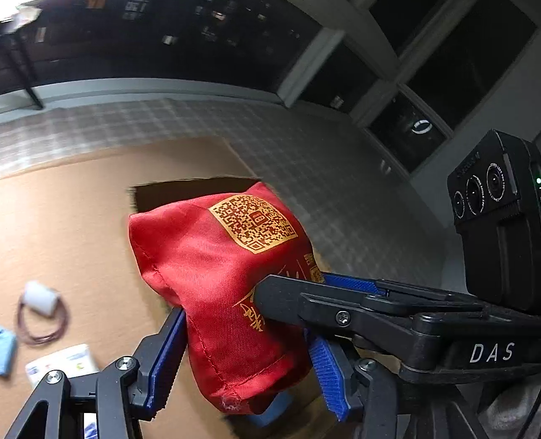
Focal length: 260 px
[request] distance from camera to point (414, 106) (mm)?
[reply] Around 1103 mm.
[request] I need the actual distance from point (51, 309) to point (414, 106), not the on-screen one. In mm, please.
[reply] Around 1487 mm.
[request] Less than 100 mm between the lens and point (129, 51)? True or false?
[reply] False.
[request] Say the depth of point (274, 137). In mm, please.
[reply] Around 587 mm.
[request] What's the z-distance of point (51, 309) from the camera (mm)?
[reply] Around 144 mm.
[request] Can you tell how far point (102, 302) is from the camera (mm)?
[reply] Around 181 mm.
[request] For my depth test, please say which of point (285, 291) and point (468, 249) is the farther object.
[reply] Point (468, 249).
